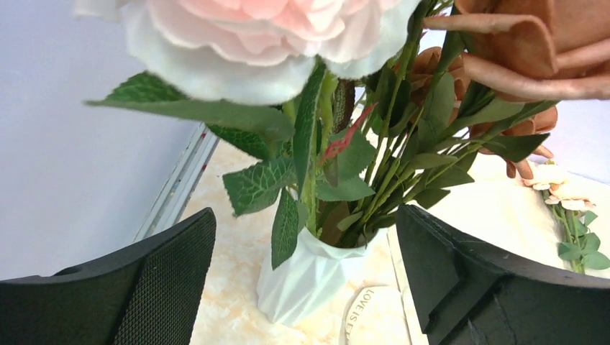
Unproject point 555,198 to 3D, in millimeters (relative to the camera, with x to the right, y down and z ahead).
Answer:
(458, 48, 574)

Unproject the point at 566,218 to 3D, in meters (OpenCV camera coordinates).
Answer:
(0.472, 0.084, 0.566)

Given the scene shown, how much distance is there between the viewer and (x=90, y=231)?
0.34m

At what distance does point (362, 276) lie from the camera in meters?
0.44

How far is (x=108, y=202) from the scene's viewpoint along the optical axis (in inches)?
14.14

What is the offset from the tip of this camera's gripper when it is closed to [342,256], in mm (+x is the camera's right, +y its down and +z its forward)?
(20, 34, 50)

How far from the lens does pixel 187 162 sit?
1.663 feet

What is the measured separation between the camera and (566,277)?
0.06 metres

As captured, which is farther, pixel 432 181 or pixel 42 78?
pixel 42 78

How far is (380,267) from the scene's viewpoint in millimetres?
455

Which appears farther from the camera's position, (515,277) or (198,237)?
(198,237)

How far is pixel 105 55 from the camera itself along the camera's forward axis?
0.944ft

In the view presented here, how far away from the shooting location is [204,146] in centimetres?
52.3

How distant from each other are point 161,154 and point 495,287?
473 mm

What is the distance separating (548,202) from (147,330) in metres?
0.71

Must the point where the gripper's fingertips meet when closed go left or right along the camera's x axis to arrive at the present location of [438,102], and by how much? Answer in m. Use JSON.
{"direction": "right", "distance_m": 0.051}

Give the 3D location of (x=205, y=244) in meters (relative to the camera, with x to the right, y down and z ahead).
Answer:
(-0.045, 0.031, 0.132)

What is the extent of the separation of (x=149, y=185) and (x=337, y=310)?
31.5 cm

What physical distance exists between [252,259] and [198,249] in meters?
0.31

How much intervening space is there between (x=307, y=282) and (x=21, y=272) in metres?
0.24

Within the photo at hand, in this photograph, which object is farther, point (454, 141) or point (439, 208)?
point (439, 208)

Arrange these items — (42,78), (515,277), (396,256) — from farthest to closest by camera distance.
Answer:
(396,256) → (42,78) → (515,277)

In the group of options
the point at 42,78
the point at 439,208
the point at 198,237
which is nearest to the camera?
the point at 198,237

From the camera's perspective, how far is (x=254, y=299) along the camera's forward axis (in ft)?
1.29

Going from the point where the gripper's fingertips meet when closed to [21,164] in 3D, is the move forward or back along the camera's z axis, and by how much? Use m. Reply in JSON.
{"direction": "forward", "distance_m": 0.084}

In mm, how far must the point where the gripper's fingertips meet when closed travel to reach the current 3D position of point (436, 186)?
71

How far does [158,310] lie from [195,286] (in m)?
0.03
